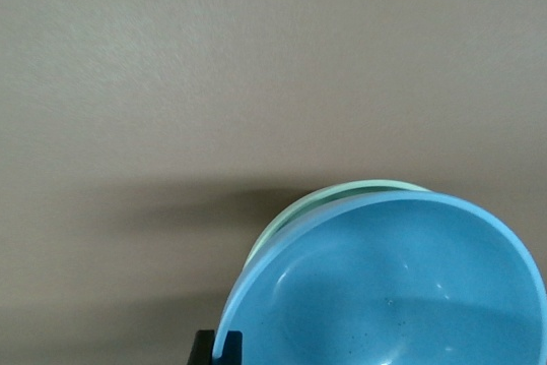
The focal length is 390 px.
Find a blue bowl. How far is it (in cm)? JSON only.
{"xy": [398, 301], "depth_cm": 19.3}
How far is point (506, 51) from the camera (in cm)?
23.1
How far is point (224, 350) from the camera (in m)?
0.143
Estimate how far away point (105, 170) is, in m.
0.221
